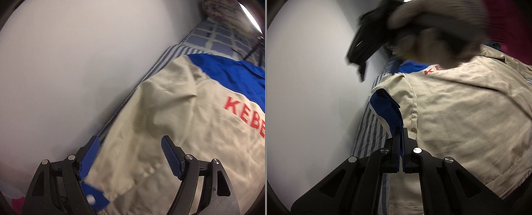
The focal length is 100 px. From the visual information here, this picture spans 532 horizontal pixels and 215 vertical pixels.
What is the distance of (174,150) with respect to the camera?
3.04 inches

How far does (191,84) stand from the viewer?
0.226m

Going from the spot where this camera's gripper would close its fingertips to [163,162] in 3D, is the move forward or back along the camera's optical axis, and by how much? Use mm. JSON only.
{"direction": "forward", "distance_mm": 65}

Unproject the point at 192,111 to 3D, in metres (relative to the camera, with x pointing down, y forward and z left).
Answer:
(0.004, 0.205, -0.149)

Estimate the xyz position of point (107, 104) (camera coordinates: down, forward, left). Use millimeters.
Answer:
(-18, 338, 71)

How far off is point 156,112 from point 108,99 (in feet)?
0.557

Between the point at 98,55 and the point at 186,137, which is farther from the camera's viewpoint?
the point at 98,55

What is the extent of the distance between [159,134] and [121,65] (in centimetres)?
22.8

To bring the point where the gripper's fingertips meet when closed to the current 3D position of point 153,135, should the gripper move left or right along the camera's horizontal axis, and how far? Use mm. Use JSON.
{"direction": "right", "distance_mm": 56}

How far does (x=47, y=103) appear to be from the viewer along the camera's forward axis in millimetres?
206

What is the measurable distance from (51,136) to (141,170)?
287 millimetres

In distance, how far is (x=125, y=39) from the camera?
0.255 metres

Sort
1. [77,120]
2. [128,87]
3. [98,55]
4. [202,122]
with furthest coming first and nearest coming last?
[128,87] → [77,120] → [98,55] → [202,122]

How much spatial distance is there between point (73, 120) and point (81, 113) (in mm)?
34

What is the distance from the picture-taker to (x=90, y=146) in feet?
0.281

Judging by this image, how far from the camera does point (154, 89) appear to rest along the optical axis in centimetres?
24.2

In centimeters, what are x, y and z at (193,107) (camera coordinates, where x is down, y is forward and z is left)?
(-0.5, 21.3, -15.9)

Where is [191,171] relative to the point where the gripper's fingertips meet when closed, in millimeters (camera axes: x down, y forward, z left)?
(6, -78, -42)

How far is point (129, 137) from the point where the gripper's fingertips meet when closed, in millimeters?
129

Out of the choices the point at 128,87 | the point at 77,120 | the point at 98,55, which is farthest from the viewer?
the point at 128,87

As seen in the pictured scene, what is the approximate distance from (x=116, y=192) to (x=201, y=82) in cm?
38.3

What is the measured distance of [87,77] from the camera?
252 millimetres

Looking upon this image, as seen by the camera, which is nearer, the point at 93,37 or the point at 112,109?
the point at 93,37

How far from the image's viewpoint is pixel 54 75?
0.624 feet

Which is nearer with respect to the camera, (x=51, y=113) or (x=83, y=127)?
(x=51, y=113)

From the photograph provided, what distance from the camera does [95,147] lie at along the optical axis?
96 millimetres

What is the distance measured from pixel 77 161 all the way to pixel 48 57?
0.235 meters
